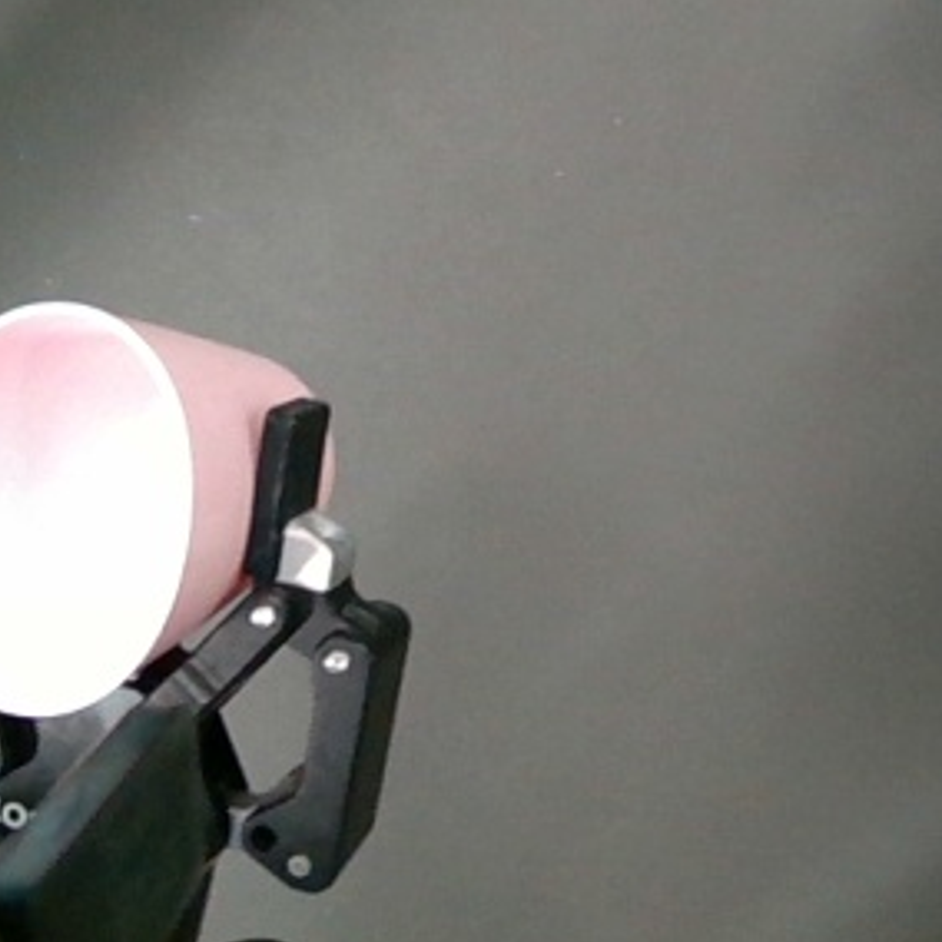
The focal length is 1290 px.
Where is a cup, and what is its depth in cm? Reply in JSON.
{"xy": [64, 502], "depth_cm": 31.8}
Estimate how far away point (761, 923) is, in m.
0.756
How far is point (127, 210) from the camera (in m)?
0.710
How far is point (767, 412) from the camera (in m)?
0.677
